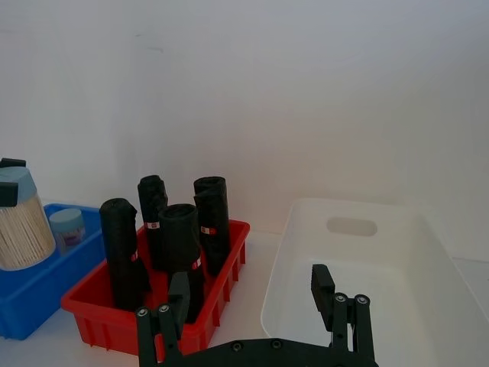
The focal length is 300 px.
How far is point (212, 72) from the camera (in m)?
0.522
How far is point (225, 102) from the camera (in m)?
0.538
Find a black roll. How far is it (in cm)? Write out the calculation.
Location: (130, 282)
Opposite edges: (107, 257), (137, 252)
Size in pixels = √((137 − 107)² + (257 − 252)²) = 30 px
True size ≈ 3.7 cm
Distance = focal length × true size / size in pixels = 300 × 3.7 / 30 = 37.0 cm
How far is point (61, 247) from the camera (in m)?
0.518
